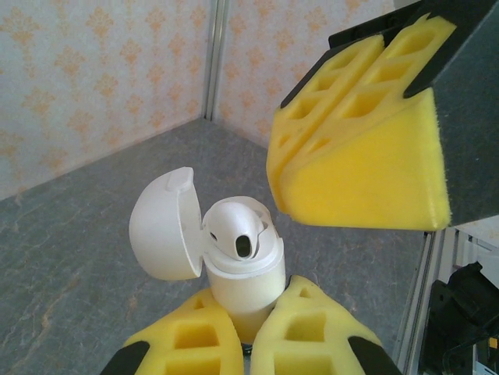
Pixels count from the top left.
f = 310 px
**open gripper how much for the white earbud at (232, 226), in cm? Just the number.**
1.4

